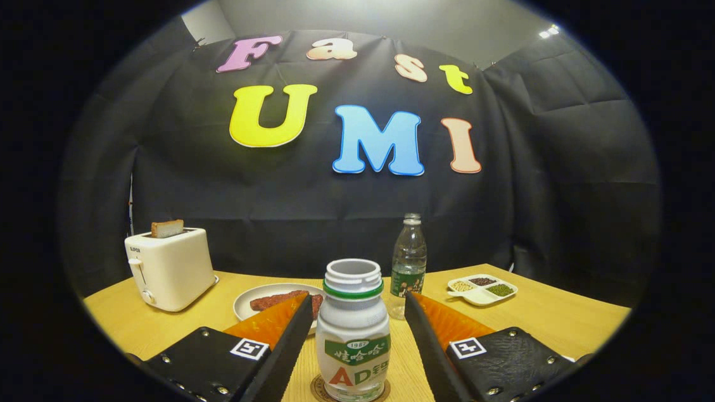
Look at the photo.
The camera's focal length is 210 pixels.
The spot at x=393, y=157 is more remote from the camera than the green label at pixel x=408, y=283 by 43.4 centimeters.
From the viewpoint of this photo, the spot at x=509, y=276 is 45.2 centimeters away.
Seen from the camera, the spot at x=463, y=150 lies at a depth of 76.3 centimeters.
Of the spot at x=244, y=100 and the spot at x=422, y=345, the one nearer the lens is the spot at x=422, y=345.
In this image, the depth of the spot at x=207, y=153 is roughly 57.6 centimeters.
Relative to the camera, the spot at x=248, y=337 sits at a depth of 7.1 centimeters.
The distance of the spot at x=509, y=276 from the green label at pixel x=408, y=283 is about 41.3 centimeters.
